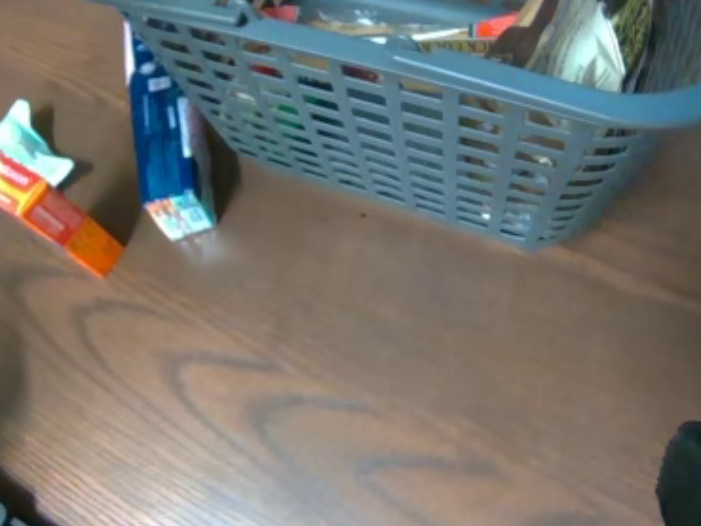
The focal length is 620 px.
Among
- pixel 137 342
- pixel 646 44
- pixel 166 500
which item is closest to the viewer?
pixel 646 44

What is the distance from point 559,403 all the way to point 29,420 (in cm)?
46.5

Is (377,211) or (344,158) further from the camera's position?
(377,211)

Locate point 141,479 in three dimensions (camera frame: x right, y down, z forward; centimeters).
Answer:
(-17.9, 18.5, 52.1)

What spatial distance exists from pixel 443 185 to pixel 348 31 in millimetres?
255

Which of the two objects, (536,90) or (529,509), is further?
(529,509)

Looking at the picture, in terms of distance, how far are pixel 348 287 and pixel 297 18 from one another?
0.984 feet

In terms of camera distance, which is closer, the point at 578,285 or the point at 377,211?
the point at 578,285

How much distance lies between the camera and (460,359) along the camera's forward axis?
0.53 m

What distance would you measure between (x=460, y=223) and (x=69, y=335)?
0.38m

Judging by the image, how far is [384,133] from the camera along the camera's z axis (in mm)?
421

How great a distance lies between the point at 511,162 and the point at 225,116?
24.8cm

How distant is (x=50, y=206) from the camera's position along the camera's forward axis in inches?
19.31

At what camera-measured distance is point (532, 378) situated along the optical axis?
51.4 centimetres

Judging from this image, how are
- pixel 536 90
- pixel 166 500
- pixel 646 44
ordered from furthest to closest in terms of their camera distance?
pixel 166 500 → pixel 646 44 → pixel 536 90

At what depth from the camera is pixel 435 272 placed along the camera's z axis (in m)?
0.56

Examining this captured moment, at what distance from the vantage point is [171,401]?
0.54 m

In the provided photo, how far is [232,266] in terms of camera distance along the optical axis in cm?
58.5

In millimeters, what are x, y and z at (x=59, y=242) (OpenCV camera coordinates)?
(-252, -18, 522)

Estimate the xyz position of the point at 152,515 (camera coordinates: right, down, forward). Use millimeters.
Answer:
(-165, 211, 509)

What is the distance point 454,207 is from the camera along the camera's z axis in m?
0.52

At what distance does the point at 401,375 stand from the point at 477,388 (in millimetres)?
63

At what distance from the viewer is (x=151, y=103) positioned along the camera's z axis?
58.1 cm
